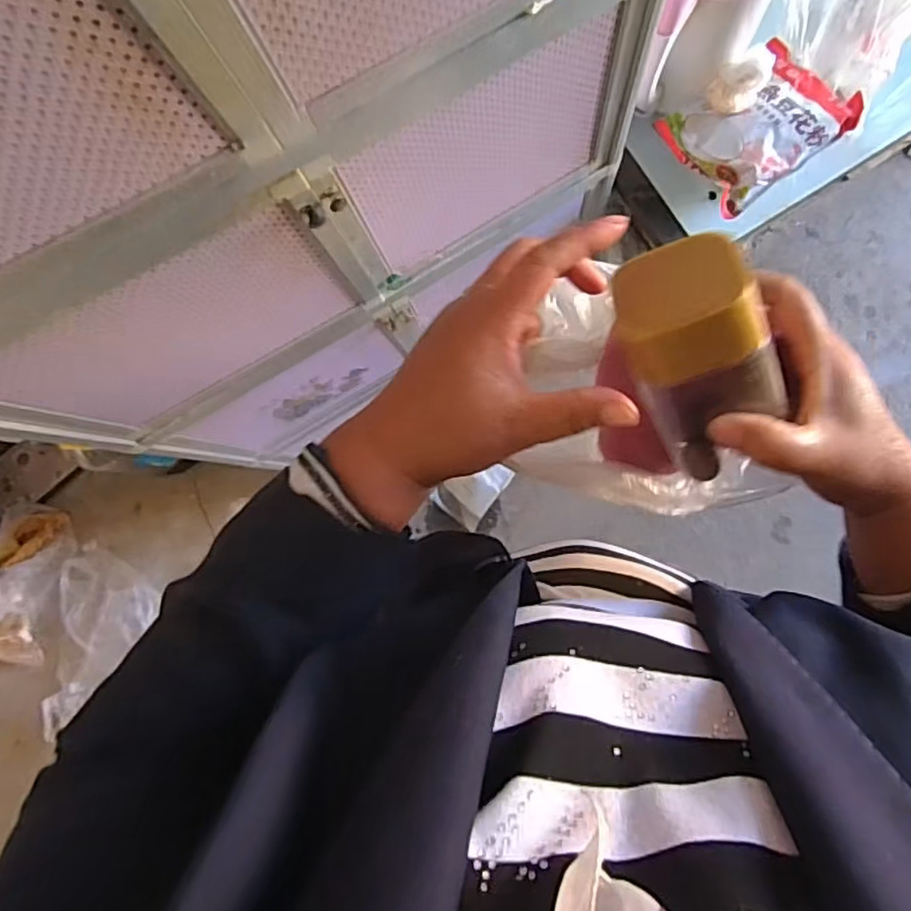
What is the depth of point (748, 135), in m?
0.791
